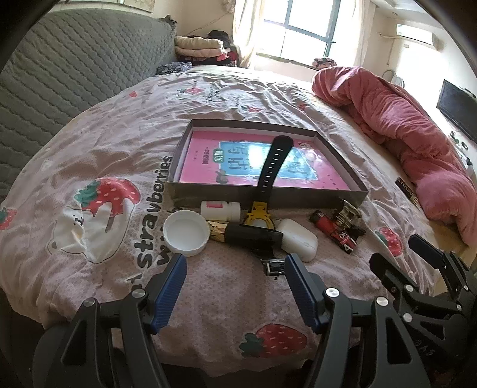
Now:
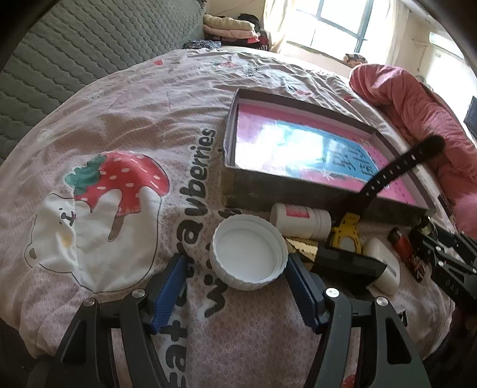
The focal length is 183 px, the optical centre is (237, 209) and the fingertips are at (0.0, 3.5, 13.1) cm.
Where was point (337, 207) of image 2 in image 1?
[250, 199]
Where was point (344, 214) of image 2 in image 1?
[253, 203]
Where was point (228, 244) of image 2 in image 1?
[175, 229]
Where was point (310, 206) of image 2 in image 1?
[226, 200]
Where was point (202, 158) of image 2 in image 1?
[162, 177]
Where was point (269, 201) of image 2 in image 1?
[199, 200]
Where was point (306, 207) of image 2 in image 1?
[222, 201]
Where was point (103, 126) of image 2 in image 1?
[94, 159]
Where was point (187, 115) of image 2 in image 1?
[153, 146]
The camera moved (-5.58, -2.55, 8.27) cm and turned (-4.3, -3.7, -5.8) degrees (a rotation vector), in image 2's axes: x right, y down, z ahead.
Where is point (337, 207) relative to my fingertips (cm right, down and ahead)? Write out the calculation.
Same point in image 1: (250, 199)
Lens distortion: too large to triangulate
Depth ≈ 13.9 cm
Right of the camera ≈ 8.5 cm
Down from the camera ≈ -0.2 cm
From the fingertips = (right, down, depth) - fingertips = (8.5, -0.2, 13.9) - (0.0, 3.5, 13.1) = (8.5, -3.7, 0.8) cm
Would the fingertips close on that exact spot? no
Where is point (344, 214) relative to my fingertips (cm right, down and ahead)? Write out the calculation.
Same point in image 1: (253, 203)
Lens distortion: too large to triangulate
Depth ≈ 13.7 cm
Right of the camera ≈ 9.2 cm
Down from the camera ≈ 0.4 cm
From the fingertips = (right, down, depth) - fingertips = (9.2, 0.4, 13.7) - (0.0, 3.5, 13.1) = (9.2, -3.1, 0.6) cm
Would the fingertips close on that exact spot? no
